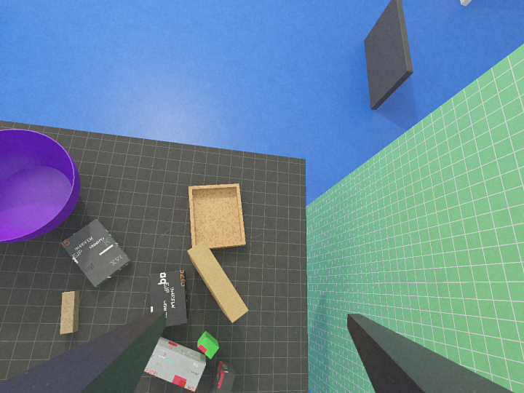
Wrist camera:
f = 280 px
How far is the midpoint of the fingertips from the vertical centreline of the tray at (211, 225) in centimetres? 13.9 centimetres.
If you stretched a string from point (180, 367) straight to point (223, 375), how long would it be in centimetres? 6.3 centimetres.
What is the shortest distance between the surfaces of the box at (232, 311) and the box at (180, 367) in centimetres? 7.1 centimetres.
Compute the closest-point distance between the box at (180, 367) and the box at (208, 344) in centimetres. 0.9 centimetres.
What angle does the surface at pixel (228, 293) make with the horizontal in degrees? 0 deg.
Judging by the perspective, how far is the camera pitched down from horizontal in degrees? 69 deg.
